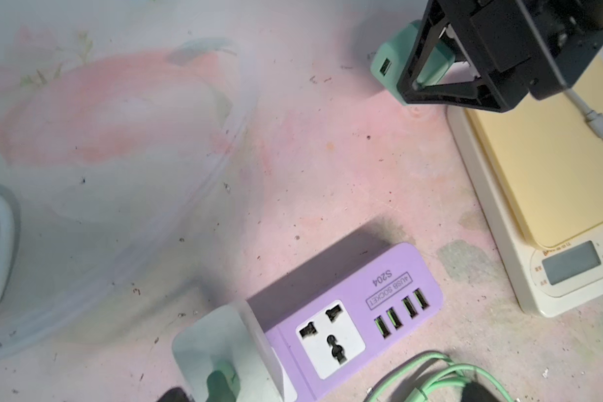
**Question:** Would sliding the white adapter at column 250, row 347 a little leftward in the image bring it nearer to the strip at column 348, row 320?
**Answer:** No.

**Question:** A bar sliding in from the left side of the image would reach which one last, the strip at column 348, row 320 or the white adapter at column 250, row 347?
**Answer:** The strip.

